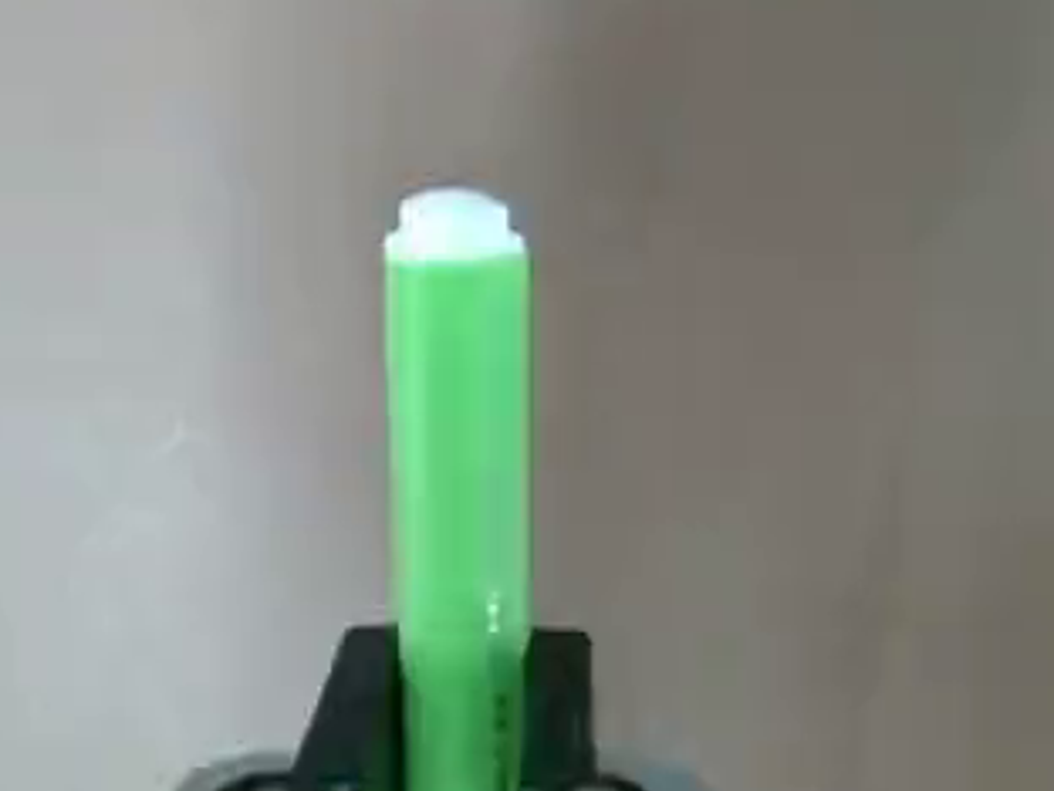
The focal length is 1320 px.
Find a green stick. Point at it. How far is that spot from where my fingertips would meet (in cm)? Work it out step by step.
Where the fingertips would meet: pixel (470, 698), depth: about 15.6 cm
Green stick: pixel (457, 454), depth: about 14.8 cm
Forward = object depth - fingertip depth = 14.8 - 15.6 = -0.8 cm
Right of the fingertips: about -0.1 cm
Down from the fingertips: about -3.0 cm
Distance = sqrt(forward^2 + right^2 + down^2) = sqrt((-0.8)^2 + (-0.1)^2 + (-3.0)^2) = 3.1 cm
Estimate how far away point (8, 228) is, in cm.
32.9
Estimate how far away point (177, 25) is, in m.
0.328
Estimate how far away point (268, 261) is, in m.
0.336
